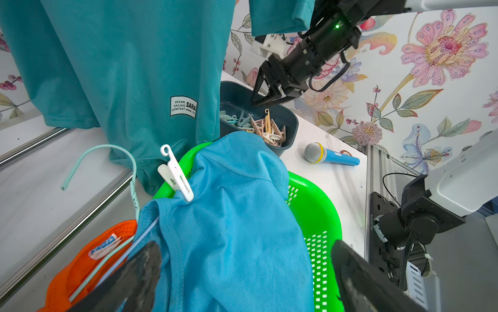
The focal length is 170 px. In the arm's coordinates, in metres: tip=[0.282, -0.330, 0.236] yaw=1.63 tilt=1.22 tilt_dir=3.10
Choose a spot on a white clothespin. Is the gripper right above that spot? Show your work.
White clothespin: at (172, 173)
Spot straight below the gripper: (217, 284)
Offset right in the picture ≈ -0.071 m
Offset up in the picture ≈ 0.102 m
Picture right, in the arm's axes = (cos(yaw), sin(yaw)) = (cos(1.63), sin(1.63)) = (-0.059, 0.998)
Picture up, in the arm's axes = (-sin(yaw), cos(yaw)) = (-0.998, -0.059)
Move = offset right × picture right + offset up × picture up = -0.071 × (-0.059, 0.998) + 0.102 × (-0.998, -0.059) = (-0.098, -0.077) m
Goal = tip + move = (0.282, -0.330) + (-0.098, -0.077) = (0.184, -0.407) m
Distance to move = √((-0.098)² + (-0.077)²) = 0.125 m
Lined up (within 0.02 m)? 0.125 ≥ 0.02, so no
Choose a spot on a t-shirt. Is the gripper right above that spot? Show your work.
T-shirt: at (120, 64)
Spot straight below the gripper: (217, 284)
Offset right in the picture ≈ -0.173 m
Offset up in the picture ≈ 0.228 m
Picture right, in the arm's axes = (cos(yaw), sin(yaw)) = (cos(1.63), sin(1.63)) = (-0.059, 0.998)
Picture up, in the arm's axes = (-sin(yaw), cos(yaw)) = (-0.998, -0.059)
Move = offset right × picture right + offset up × picture up = -0.173 × (-0.059, 0.998) + 0.228 × (-0.998, -0.059) = (-0.217, -0.186) m
Goal = tip + move = (0.282, -0.330) + (-0.217, -0.186) = (0.065, -0.516) m
Distance to move = √((-0.217)² + (-0.186)²) = 0.286 m
Lined up (within 0.02 m)? 0.286 ≥ 0.02, so no
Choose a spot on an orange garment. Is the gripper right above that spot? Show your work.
Orange garment: at (73, 274)
Spot straight below the gripper: (217, 284)
Offset right in the picture ≈ -0.124 m
Offset up in the picture ≈ 0.001 m
Picture right, in the arm's axes = (cos(yaw), sin(yaw)) = (cos(1.63), sin(1.63)) = (-0.059, 0.998)
Picture up, in the arm's axes = (-sin(yaw), cos(yaw)) = (-0.998, -0.059)
Move = offset right × picture right + offset up × picture up = -0.124 × (-0.059, 0.998) + 0.001 × (-0.998, -0.059) = (0.006, -0.124) m
Goal = tip + move = (0.282, -0.330) + (0.006, -0.124) = (0.288, -0.454) m
Distance to move = √(0.006² + (-0.124)²) = 0.124 m
Lined up (within 0.02 m)? 0.124 ≥ 0.02, so no
